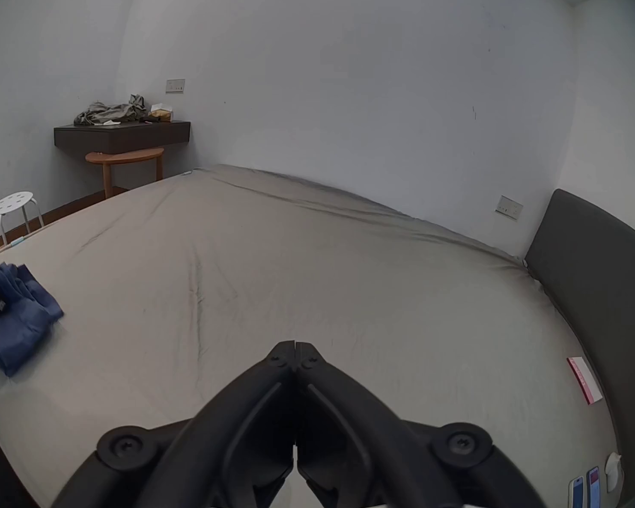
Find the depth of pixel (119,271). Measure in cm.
About 42.4 cm.

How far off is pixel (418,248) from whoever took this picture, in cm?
About 91.4 cm.

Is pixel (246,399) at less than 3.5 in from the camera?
Yes.

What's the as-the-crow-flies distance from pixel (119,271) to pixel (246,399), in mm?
About 551 mm.

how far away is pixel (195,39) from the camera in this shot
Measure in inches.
About 39.5 in.

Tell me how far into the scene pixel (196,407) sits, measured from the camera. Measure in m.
About 0.267 m.

